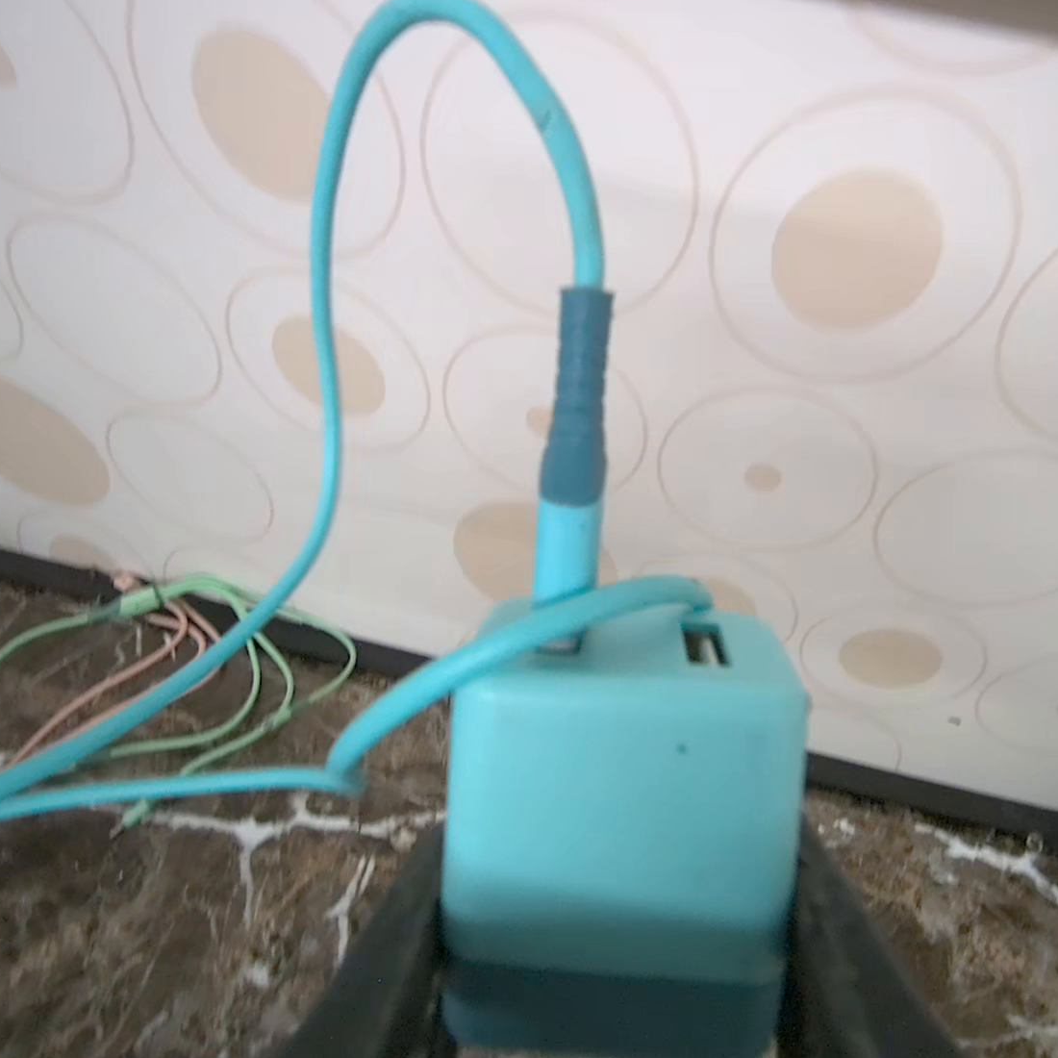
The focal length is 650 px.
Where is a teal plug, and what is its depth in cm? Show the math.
Pixel: (626, 751)
Endpoints: (448, 820), (797, 843)
Size in pixels = sqrt((797 - 448)**2 + (843 - 820)**2) = 350 px
Actual size ~ 3.8 cm
Distance from the camera = focal length * actual size / size in pixels = 650 * 3.8 / 350 = 7.1 cm
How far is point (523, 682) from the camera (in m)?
0.070
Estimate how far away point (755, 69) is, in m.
0.204
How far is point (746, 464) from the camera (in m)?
0.315
